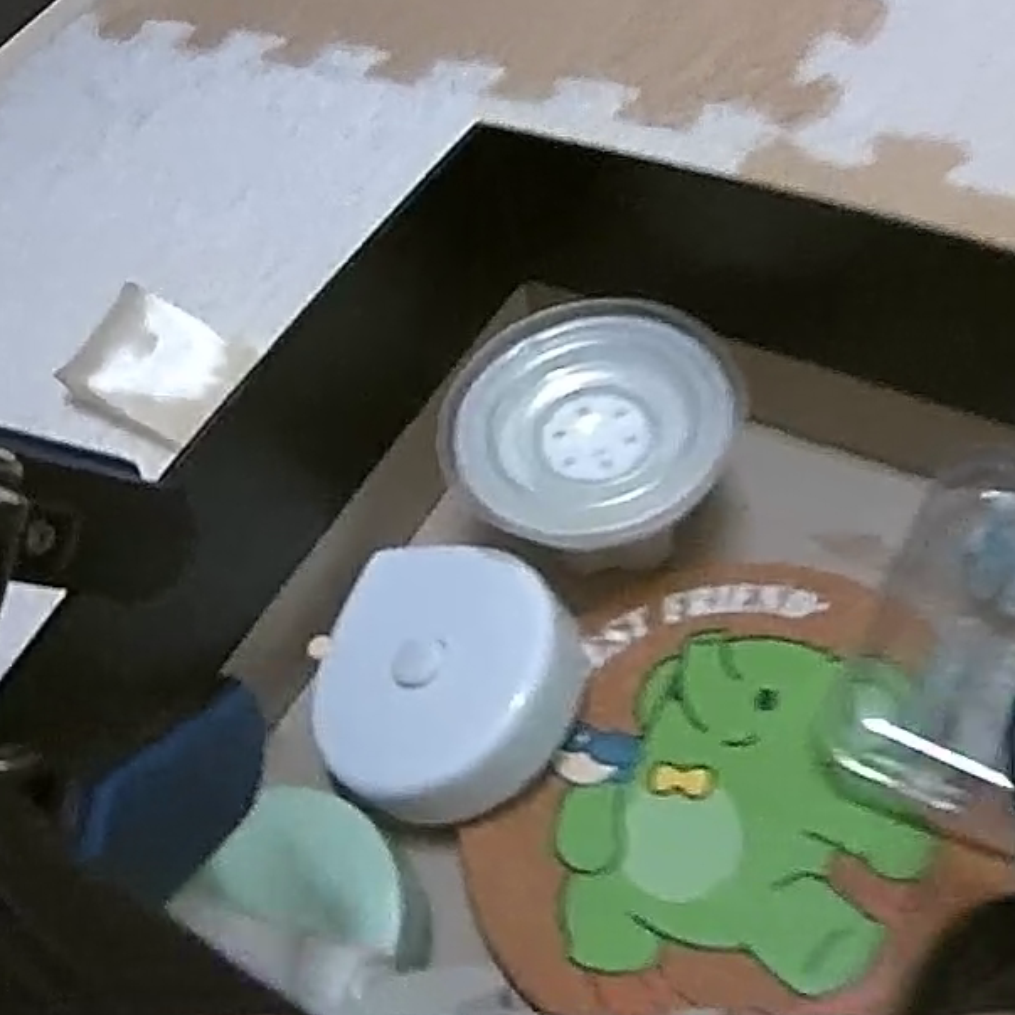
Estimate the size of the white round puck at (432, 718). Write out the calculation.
Actual size ≈ 5.3 cm
Endpoints: (387, 819), (509, 552)
Apparent size = √((509 - 387)² + (819 - 552)²) = 294 px
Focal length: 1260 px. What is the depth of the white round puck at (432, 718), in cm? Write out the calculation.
Distance from the camera = focal length × actual size / apparent size = 1260 × 5.3 / 294 = 22.7 cm
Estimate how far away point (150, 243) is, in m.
0.348
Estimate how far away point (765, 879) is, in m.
0.197
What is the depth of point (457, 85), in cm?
37.7
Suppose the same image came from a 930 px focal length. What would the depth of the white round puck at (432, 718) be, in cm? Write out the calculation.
Distance from the camera = focal length × actual size / apparent size = 930 × 5.3 / 294 = 16.8 cm
